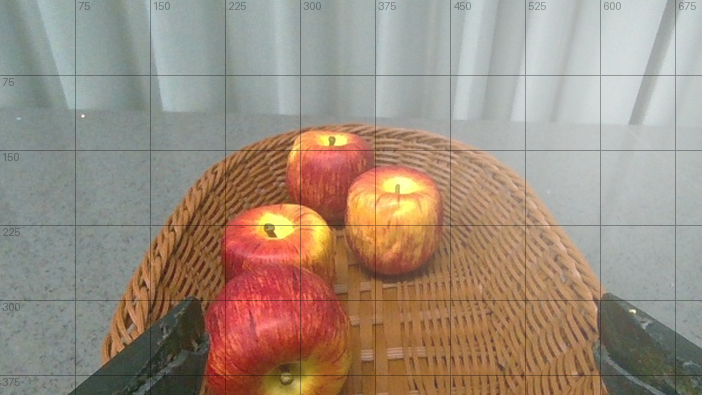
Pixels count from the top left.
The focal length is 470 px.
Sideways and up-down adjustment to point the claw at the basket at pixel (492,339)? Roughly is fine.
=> right by 8 centimetres and down by 14 centimetres
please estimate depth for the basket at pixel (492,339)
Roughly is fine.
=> around 28 centimetres
